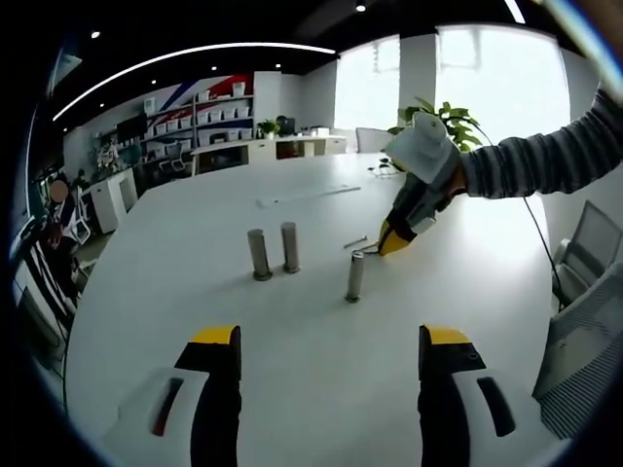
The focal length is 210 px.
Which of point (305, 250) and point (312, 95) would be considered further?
point (312, 95)

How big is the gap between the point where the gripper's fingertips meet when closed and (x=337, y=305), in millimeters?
107

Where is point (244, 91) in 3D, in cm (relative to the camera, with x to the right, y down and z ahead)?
(-198.8, -362.7, 390.3)

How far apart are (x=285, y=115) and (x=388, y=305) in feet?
18.431

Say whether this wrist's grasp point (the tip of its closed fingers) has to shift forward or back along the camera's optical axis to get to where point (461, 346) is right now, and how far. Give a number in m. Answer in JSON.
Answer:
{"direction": "back", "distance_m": 0.042}

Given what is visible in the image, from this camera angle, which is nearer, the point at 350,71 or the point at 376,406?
the point at 376,406

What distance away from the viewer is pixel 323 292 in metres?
0.239

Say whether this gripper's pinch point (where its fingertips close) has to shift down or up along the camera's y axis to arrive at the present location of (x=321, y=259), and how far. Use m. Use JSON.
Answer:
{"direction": "up", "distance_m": 0.028}

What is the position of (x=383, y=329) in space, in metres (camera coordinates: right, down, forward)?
(0.060, 0.094, 0.193)

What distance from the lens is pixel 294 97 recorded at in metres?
4.557

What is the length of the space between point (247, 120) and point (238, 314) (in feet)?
17.081

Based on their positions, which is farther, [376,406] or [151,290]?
[151,290]

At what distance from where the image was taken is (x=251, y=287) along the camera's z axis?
23.9cm

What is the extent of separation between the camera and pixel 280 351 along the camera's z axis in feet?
0.553

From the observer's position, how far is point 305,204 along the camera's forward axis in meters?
0.473

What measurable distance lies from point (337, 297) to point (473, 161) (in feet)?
0.776

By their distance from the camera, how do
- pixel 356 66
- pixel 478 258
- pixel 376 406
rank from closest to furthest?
pixel 376 406
pixel 478 258
pixel 356 66

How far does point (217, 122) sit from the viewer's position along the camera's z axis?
3732 mm

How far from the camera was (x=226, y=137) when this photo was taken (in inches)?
158.85

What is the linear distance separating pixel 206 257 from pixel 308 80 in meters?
5.780

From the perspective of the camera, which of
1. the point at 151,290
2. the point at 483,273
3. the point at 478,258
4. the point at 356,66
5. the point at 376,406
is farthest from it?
the point at 356,66

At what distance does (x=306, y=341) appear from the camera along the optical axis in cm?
18.0

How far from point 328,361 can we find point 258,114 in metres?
5.455

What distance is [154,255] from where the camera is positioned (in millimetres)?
279

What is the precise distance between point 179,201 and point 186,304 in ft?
1.478

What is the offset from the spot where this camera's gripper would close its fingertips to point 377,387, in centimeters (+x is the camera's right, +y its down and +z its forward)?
(4.1, 6.8, 2.2)

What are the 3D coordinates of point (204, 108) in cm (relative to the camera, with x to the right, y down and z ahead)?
(-281.7, -304.2, 353.5)
